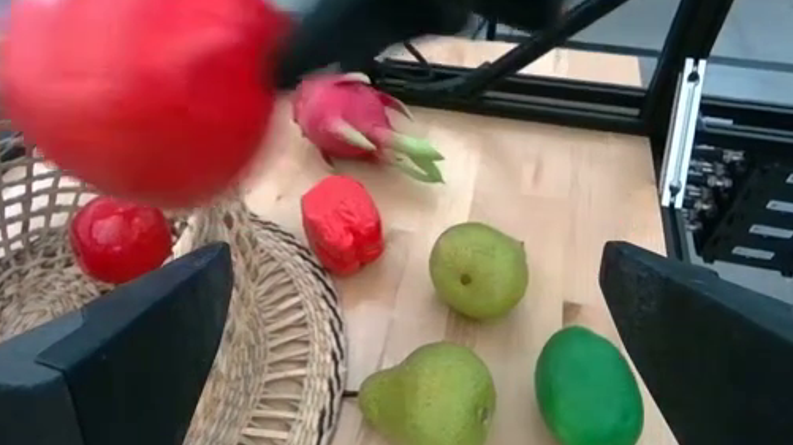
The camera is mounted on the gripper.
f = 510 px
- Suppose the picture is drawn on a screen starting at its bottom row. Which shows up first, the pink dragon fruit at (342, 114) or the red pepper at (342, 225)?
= the red pepper
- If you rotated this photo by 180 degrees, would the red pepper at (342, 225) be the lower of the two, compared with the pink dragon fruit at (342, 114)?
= no
